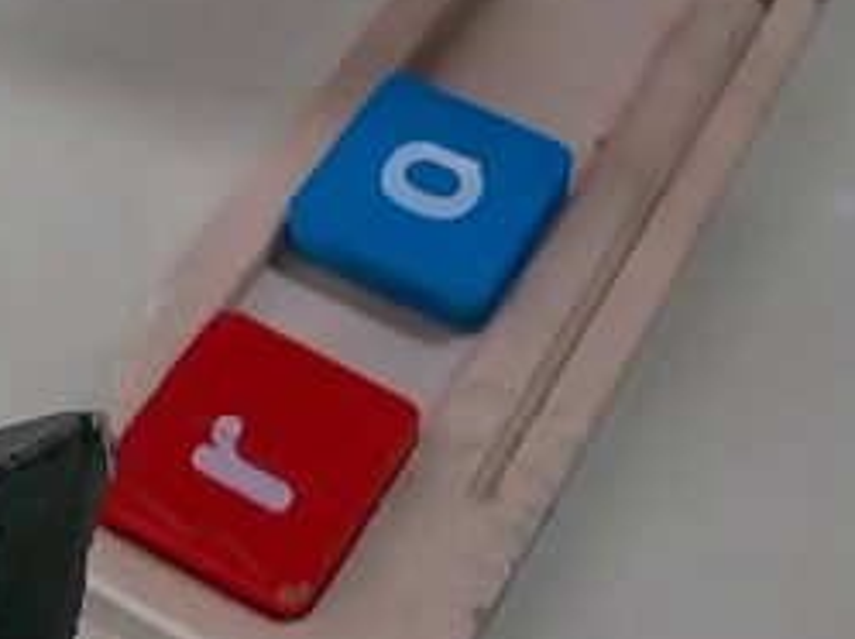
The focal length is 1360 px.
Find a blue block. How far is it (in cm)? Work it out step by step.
Position in the image: (430, 204)
Endpoints: (332, 151), (533, 248)
Span in the image = √((533 − 332)² + (248 − 151)²) = 223 px
Actual span ≈ 3.2 cm
Depth = focal length × actual span / span in the image = 1360 × 3.2 / 223 = 19.5 cm
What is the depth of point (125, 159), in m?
0.20
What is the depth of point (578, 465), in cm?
17.9
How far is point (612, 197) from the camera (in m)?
0.20
